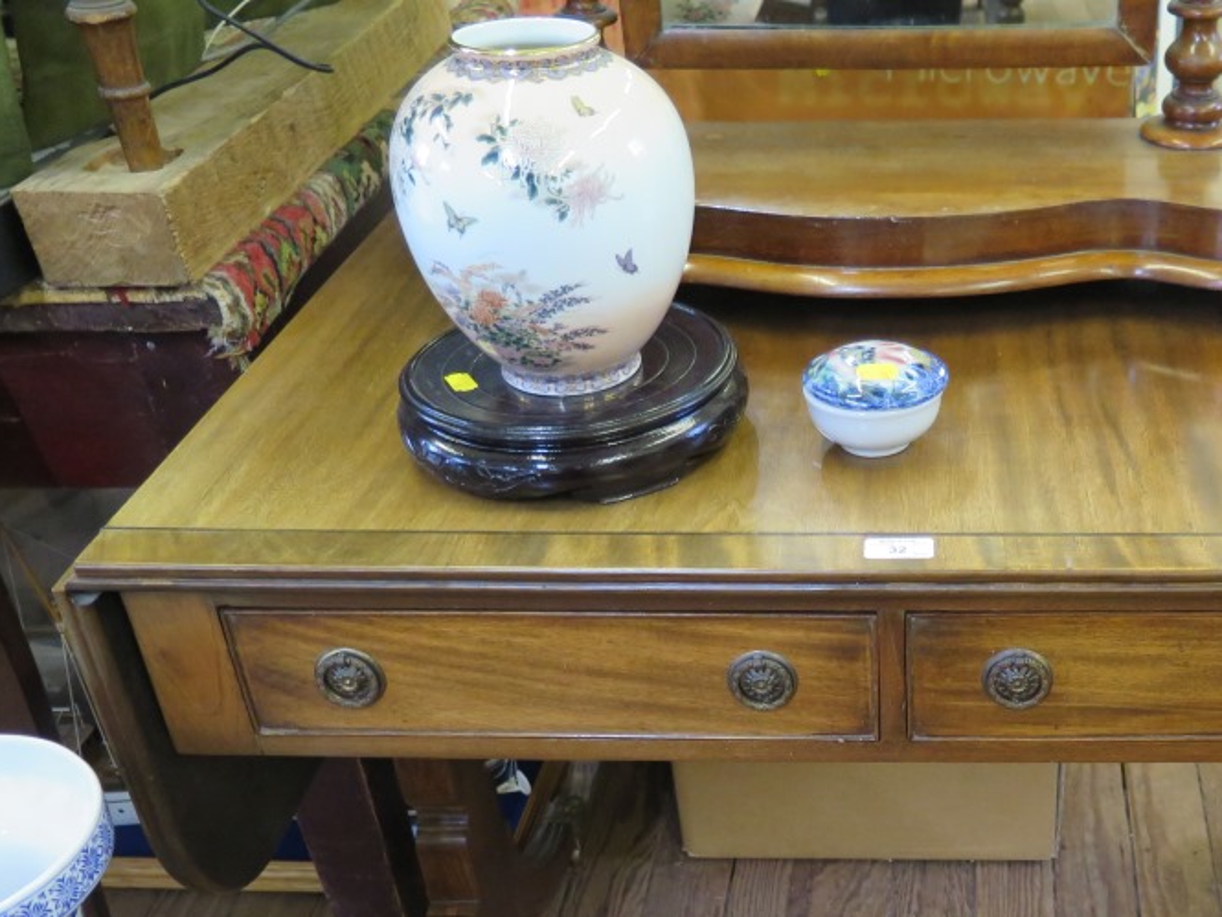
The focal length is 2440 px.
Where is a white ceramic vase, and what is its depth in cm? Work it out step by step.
Pixel: (546, 201)
Opposite edges: (497, 19), (592, 388)
Apparent size = √((592 - 497)² + (388 - 19)²) = 381 px
Physical size ≈ 21.7 cm
Depth = focal length × physical size / apparent size = 2440 × 21.7 / 381 = 139.0 cm
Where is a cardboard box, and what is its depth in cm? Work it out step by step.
Pixel: (870, 809)
Opposite edges: (678, 805), (1059, 809)
Apparent size = √((1059 - 678)² + (809 - 805)²) = 381 px
Physical size ≈ 33.8 cm
Depth = focal length × physical size / apparent size = 2440 × 33.8 / 381 = 216.5 cm
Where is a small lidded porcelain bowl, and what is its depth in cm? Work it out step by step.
Pixel: (873, 396)
Opposite edges: (805, 401), (947, 384)
Apparent size = √((947 - 805)² + (401 - 384)²) = 143 px
Physical size ≈ 8.5 cm
Depth = focal length × physical size / apparent size = 2440 × 8.5 / 143 = 145.0 cm
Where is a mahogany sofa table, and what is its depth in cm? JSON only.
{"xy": [943, 612], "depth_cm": 141.2}
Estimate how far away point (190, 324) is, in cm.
165.7
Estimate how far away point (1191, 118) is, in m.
1.68
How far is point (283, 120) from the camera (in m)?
1.81
